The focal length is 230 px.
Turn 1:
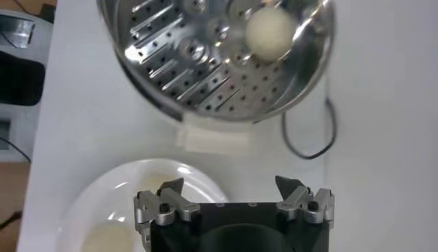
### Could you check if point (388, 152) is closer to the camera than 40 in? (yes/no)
Yes.

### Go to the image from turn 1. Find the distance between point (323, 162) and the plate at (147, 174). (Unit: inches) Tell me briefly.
Approximately 15.0 in.

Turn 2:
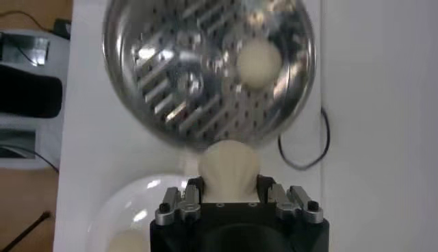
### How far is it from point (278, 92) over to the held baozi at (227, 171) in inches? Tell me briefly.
Close to 7.2 in.

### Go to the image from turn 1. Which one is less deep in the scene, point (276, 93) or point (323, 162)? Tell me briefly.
Point (276, 93), I think.

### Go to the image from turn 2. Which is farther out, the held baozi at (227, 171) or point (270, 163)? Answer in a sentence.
Point (270, 163) lies farther out.

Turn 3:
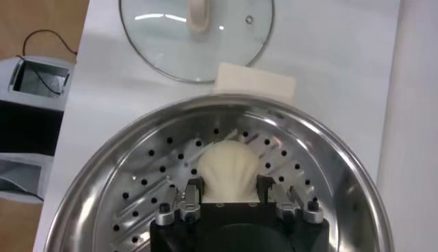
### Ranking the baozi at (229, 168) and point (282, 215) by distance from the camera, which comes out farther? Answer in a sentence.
The baozi at (229, 168) lies farther out.

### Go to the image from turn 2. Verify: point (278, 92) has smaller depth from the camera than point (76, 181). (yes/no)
Yes.

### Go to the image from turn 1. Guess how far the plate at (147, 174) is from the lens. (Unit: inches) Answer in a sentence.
It's roughly 16.4 in from the lens.

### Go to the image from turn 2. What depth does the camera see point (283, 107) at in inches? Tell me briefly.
Somewhere near 13.2 in.

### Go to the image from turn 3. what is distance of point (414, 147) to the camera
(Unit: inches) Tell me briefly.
Close to 14.6 in.

